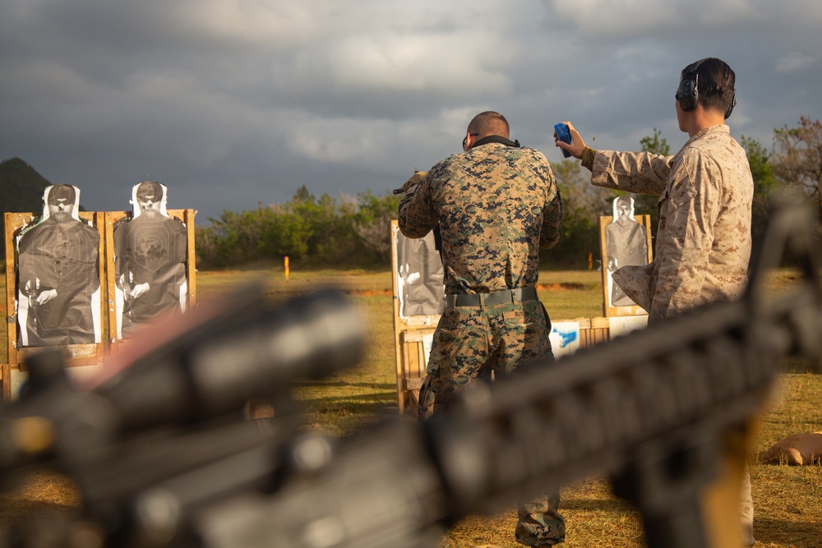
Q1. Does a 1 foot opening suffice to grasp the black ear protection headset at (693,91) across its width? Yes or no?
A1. Yes.

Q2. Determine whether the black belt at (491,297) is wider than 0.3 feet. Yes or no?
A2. No.

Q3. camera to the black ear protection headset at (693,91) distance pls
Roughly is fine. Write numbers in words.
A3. Thirteen feet.

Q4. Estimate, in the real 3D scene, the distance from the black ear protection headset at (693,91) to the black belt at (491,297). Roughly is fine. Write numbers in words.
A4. Three feet.

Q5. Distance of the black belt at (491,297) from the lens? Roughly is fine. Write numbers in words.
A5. Fourteen feet.

